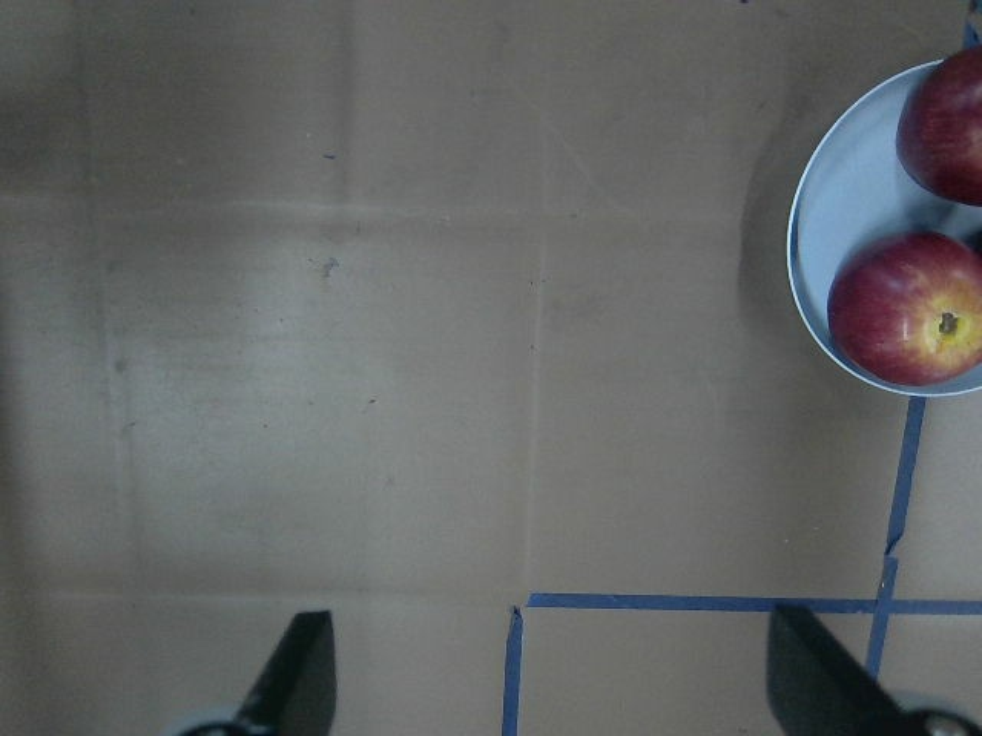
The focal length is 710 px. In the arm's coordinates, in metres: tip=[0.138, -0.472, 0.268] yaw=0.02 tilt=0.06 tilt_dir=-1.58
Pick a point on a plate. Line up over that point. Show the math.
Plate: pixel (821, 229)
Spot straight below the gripper: (516, 397)
Offset right in the image ≈ 0.174 m
Offset up in the image ≈ 0.096 m
Image right, in the arm's axes = (cos(yaw), sin(yaw)) = (cos(0.02), sin(0.02)) = (1.000, 0.020)
Image up, in the arm's axes = (-sin(yaw), cos(yaw)) = (-0.020, 1.000)
Move = offset right × image right + offset up × image up = 0.174 × (1.000, 0.020) + 0.096 × (-0.020, 1.000) = (0.172, 0.099) m
Target = tip + move = (0.138, -0.472) + (0.172, 0.099) = (0.310, -0.373) m
Length of the move = √(0.172² + 0.099²) = 0.198 m
Lined up before moving (within 0.02 m)? 0.198 ≥ 0.02, so no
